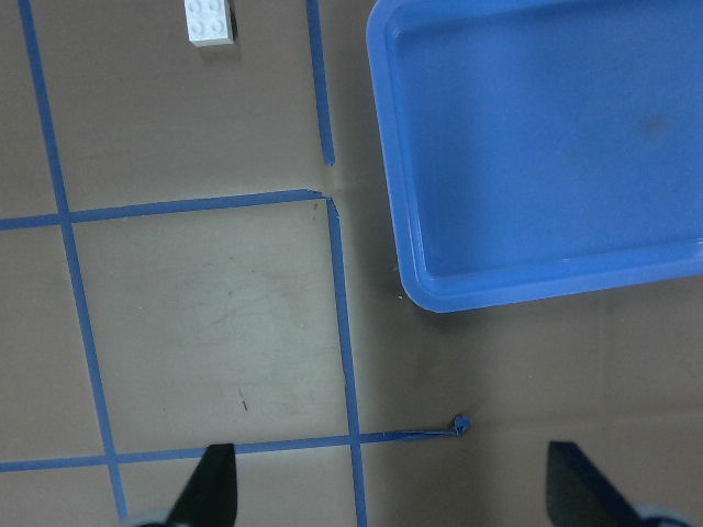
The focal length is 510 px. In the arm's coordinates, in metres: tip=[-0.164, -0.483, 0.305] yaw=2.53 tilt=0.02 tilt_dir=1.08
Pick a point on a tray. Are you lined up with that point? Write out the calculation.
Tray: at (540, 123)
Spot straight below the gripper: (369, 282)
Error right in the image ≈ 0.151 m
Error up in the image ≈ 0.138 m
Image right, in the arm's axes = (cos(yaw), sin(yaw)) = (cos(2.53), sin(2.53)) = (-0.819, 0.574)
Image up, in the arm's axes = (-sin(yaw), cos(yaw)) = (-0.574, -0.819)
Move = error right × image right + error up × image up = 0.151 × (-0.819, 0.574) + 0.138 × (-0.574, -0.819) = (-0.203, -0.026) m
New position = tip + move = (-0.164, -0.483) + (-0.203, -0.026) = (-0.367, -0.509) m
Length of the move = √((-0.203)² + (-0.026)²) = 0.205 m
Lined up (within 0.02 m)? 0.205 ≥ 0.02, so no
